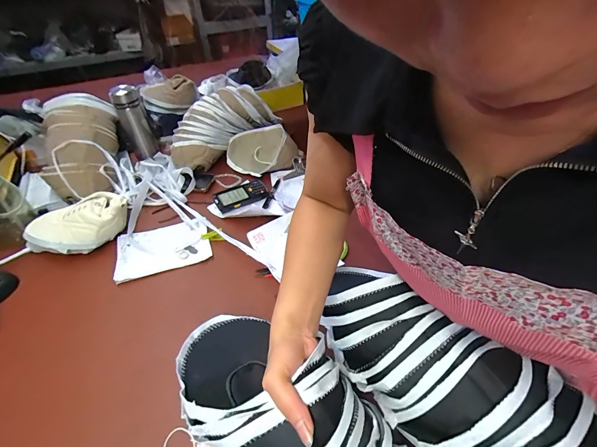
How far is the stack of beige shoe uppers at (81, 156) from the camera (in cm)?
87.7
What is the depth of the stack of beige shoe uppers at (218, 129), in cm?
97.9
